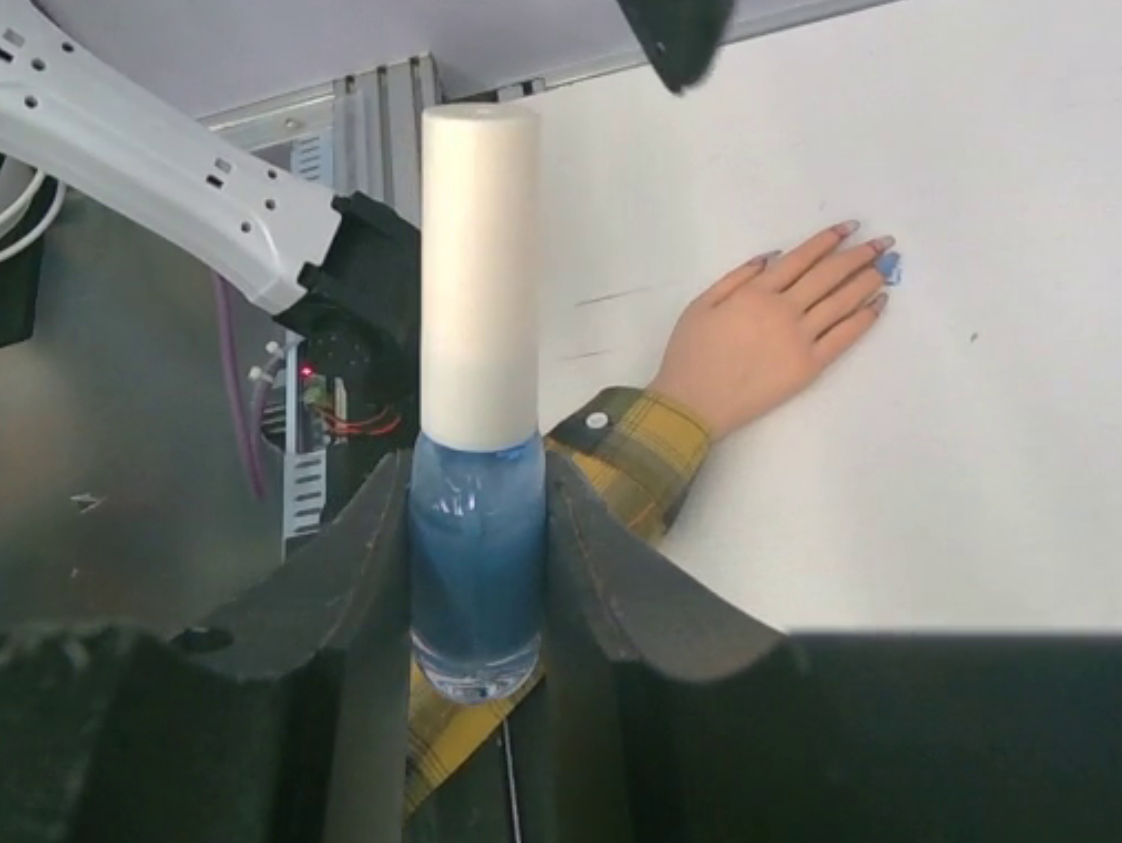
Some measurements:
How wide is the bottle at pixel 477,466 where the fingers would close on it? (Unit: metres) 0.016 m
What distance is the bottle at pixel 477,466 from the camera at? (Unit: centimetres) 11.7 cm
